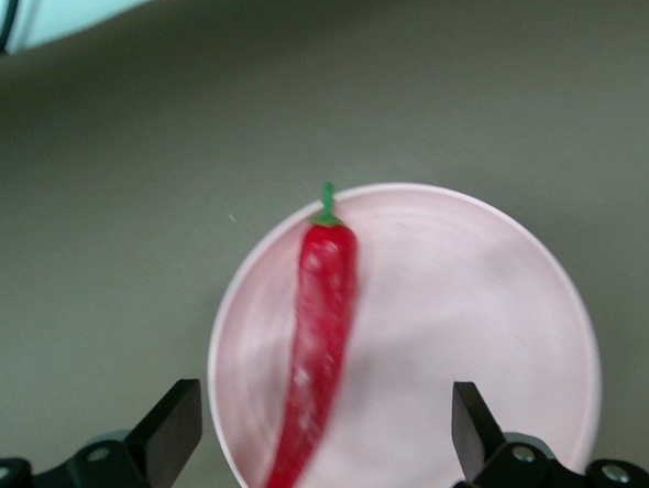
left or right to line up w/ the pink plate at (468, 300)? right
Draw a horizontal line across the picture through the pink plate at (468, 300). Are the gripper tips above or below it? below
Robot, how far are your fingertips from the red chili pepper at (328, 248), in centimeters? 7.1
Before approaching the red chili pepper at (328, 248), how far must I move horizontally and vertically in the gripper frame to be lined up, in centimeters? left by 0.3 and up by 4.8
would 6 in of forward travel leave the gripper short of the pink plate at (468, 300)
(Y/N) N
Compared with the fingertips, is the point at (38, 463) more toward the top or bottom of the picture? bottom
